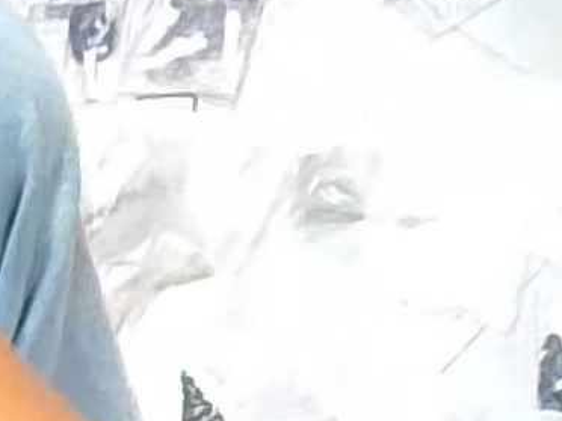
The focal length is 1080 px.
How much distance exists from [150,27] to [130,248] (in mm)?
209

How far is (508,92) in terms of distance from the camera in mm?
791

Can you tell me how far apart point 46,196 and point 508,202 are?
0.50 metres

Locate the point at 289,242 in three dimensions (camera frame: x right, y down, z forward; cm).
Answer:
(0.6, 2.2, 73.9)

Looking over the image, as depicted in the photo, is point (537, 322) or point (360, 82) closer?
point (537, 322)

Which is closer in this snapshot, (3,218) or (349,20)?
(3,218)

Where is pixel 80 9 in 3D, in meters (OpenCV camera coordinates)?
(-0.156, -0.157, 0.850)

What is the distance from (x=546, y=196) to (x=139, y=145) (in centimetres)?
29.6

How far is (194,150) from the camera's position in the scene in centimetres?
78.7

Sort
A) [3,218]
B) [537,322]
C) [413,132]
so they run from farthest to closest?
[413,132] > [537,322] > [3,218]

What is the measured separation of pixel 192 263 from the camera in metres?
0.73

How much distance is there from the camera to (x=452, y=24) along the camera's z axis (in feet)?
2.73

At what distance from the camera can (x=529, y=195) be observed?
0.75 meters

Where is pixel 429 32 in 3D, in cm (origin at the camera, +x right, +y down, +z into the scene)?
(11.5, -13.8, 83.0)

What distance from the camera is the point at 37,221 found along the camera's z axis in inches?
11.97

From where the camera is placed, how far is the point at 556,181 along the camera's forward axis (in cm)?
74.9

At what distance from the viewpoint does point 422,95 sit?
798 millimetres

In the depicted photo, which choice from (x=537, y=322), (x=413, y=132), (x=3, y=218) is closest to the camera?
(x=3, y=218)

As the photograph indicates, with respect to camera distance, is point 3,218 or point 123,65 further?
point 123,65

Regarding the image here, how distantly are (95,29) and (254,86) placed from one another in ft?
0.44

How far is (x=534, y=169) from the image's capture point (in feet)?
2.48

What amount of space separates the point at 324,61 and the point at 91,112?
0.18m

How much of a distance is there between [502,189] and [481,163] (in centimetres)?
2.5
